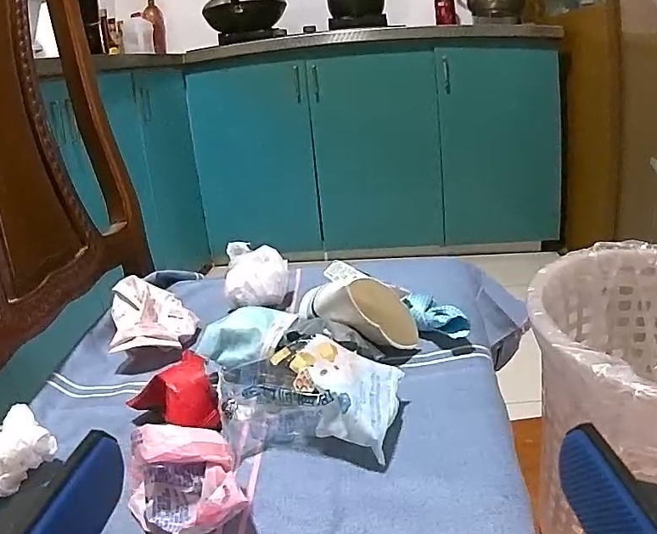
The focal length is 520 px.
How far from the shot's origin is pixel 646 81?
3.178 feet

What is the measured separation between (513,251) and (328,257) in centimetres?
65.9

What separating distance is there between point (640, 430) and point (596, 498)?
0.247 metres

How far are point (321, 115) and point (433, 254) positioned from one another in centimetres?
61.4

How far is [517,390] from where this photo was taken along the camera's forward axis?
1072 millimetres

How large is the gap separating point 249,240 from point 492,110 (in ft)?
3.141

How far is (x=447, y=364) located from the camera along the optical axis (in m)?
0.409

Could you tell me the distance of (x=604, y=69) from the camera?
120.1 centimetres

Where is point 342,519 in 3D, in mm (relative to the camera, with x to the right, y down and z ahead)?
(7, 144, 274)

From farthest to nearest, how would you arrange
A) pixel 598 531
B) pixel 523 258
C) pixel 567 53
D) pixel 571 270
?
1. pixel 523 258
2. pixel 567 53
3. pixel 571 270
4. pixel 598 531

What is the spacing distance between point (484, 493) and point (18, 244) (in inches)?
17.13

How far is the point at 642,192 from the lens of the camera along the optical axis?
1.064 meters

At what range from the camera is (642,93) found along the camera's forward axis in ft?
3.278

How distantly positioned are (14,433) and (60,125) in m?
0.884

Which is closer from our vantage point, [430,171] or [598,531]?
[598,531]

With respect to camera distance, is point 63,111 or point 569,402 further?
point 63,111

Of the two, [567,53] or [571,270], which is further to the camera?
[567,53]

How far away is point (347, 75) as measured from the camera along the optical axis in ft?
5.288

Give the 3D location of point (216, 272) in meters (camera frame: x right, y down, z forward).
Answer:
(-0.407, 0.017, 1.882)

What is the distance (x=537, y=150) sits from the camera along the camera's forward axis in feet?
5.312

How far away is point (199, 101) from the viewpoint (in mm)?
1697

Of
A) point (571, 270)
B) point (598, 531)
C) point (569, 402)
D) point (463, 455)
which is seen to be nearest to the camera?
point (598, 531)

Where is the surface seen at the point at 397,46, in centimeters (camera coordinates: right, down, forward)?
(21.6, -70.6, 155.6)
